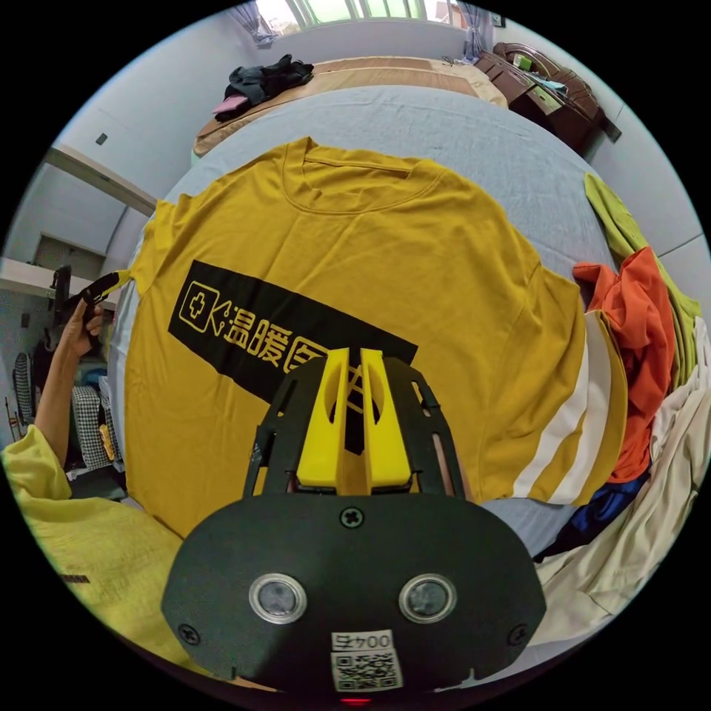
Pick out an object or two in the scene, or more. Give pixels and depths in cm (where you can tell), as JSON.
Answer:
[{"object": "grey-sheeted bed", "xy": [459, 126]}, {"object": "yellow t-shirt", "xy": [355, 244], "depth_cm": 17.8}, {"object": "orange garment", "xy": [637, 326]}]

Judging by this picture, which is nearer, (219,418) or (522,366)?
(522,366)

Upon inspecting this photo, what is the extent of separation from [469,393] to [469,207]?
0.19 metres

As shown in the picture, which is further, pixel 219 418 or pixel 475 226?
pixel 219 418

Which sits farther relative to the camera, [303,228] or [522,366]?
[303,228]

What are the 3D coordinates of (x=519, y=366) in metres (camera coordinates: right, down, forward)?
(0.147, 0.006, 0.154)

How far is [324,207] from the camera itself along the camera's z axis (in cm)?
18.3

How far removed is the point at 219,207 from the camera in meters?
0.21

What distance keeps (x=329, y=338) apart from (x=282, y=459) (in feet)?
0.42

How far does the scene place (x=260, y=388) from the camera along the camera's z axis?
0.19 meters

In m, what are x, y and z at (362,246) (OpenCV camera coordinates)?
(0.005, -0.107, 0.177)

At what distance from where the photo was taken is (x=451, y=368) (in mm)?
164

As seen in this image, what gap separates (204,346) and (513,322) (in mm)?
326

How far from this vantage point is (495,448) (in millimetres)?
152

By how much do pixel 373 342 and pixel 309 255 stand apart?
0.353ft

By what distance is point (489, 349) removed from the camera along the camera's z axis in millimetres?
159

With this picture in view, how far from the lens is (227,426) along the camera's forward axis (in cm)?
20.0

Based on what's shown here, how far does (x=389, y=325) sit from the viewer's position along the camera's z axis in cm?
17.2
